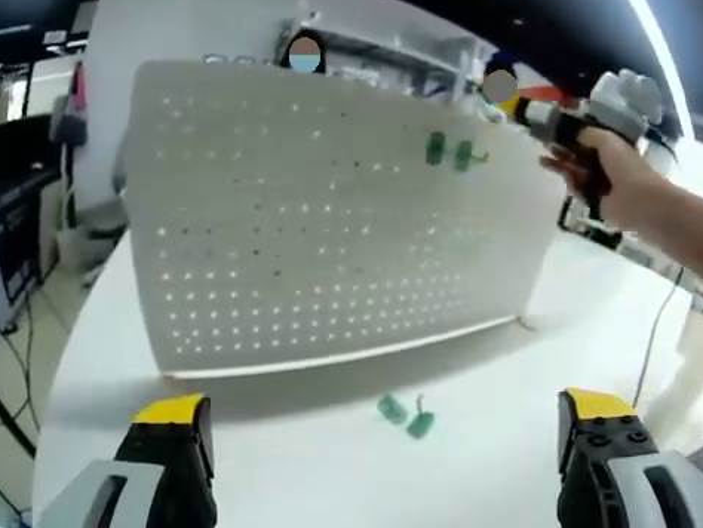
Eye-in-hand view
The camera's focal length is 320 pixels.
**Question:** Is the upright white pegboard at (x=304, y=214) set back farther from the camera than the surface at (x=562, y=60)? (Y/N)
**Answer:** N

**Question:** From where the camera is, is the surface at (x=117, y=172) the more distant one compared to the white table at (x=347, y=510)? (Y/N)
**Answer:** Y

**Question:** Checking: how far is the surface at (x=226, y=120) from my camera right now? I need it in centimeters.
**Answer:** Estimated at 25.8 centimeters.

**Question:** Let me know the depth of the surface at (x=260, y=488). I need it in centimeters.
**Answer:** Somewhere near 25.0 centimeters.

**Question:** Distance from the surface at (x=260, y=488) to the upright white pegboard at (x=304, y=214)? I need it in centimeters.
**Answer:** They're about 29.5 centimeters apart.

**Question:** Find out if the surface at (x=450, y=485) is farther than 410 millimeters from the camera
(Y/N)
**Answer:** N

